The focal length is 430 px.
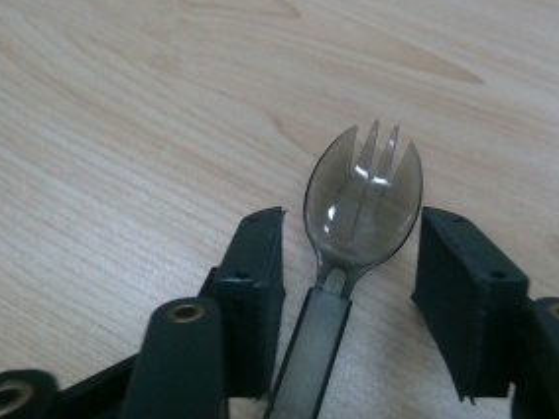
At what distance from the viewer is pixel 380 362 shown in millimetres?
101

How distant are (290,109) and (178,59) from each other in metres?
0.044

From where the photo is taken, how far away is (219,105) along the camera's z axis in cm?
14.1

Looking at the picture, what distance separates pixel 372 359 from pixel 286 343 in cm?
2.1

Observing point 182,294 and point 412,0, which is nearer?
point 182,294

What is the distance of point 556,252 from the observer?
11.3 cm

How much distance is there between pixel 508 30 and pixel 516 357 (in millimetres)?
140

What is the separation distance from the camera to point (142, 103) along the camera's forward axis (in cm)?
14.1

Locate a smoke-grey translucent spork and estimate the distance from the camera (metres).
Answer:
(363,209), 0.108 metres

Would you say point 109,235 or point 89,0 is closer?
point 109,235

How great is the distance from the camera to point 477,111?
0.454 ft

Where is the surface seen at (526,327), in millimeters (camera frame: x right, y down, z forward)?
(39, 19, 63)

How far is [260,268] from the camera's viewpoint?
0.074m

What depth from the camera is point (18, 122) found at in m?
0.138

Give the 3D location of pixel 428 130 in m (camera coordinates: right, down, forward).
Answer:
(0.048, -0.025, 0.135)

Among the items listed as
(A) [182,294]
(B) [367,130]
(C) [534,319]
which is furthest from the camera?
(B) [367,130]

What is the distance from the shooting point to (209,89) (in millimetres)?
144

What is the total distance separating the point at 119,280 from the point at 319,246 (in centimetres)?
5.2
